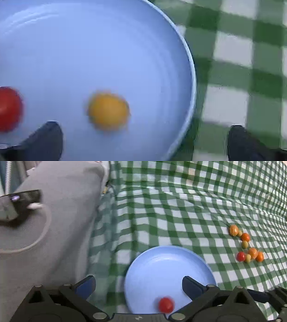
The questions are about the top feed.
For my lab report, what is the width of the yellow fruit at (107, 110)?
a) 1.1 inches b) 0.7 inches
a
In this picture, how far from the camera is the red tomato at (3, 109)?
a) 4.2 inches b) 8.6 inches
b
